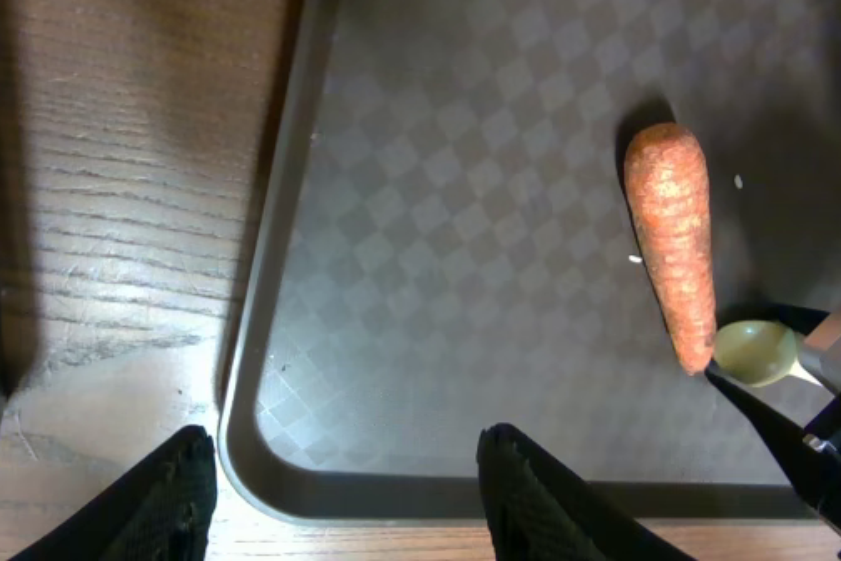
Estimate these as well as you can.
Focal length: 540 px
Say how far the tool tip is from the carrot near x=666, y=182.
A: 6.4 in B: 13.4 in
A
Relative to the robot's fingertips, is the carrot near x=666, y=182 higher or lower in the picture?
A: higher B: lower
A
